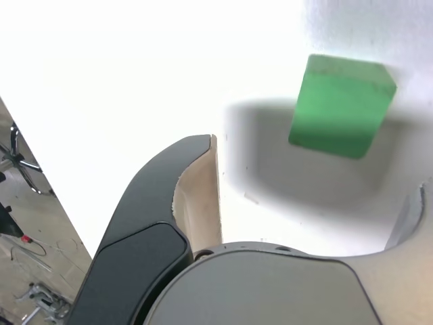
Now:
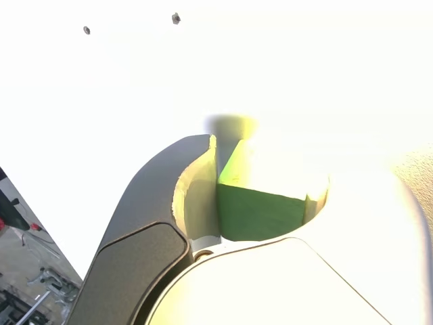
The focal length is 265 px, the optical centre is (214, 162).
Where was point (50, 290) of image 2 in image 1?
[39, 307]
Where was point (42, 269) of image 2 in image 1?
[31, 284]
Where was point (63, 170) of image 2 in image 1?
[94, 126]
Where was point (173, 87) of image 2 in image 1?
[225, 13]
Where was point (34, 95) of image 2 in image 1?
[76, 43]
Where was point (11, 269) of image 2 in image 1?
out of view
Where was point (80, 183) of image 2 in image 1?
[111, 139]
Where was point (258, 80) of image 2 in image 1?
out of view
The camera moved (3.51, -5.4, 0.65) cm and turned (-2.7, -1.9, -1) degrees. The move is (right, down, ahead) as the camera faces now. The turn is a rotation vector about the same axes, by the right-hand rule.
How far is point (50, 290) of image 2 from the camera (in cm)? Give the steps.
Match in image 1: (39, 307)
Lens distortion: small
Corrected for the turn = (39, 307) rotated by (2.7, 1.9, 1) degrees = (53, 286)
Shift in y = 286 - 290 = -4 px, too small to triangulate
Estimated depth ≈ 315.8 cm
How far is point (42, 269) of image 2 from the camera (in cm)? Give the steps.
Match in image 1: (31, 284)
Lens distortion: small
Corrected for the turn = (31, 284) rotated by (2.7, 1.9, 1) degrees = (45, 264)
Shift in y = 264 - 269 = -5 px, too small to triangulate
Estimated depth ≈ 314.2 cm
